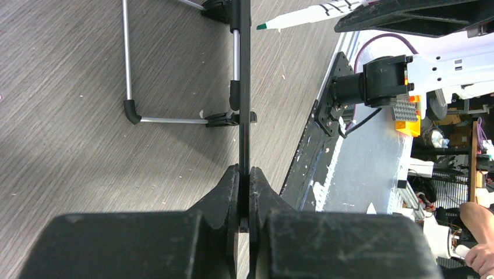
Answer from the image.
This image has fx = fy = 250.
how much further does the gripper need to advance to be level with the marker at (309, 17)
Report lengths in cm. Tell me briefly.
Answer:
About 8.2 cm, forward only.
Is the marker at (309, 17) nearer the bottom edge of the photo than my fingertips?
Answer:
No.
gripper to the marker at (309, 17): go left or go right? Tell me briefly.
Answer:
Hmm, right.
